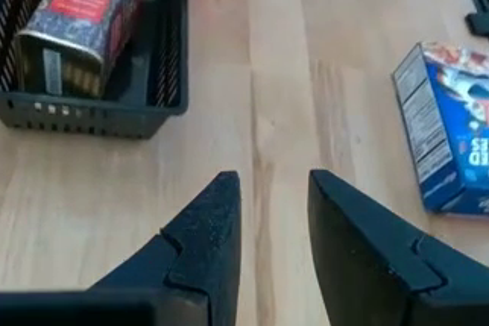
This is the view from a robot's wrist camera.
With the camera turning rightward, would whatever is at the centre of the current view leave the shot later or earlier than the black basket at (x=155, y=64)?

later

If the left and right halves of the photo were swapped, would the blue box at (x=486, y=173) end up in the right half?

no

Pushing the black basket at (x=155, y=64) rightward: does that bring it nearer the image centre?

yes

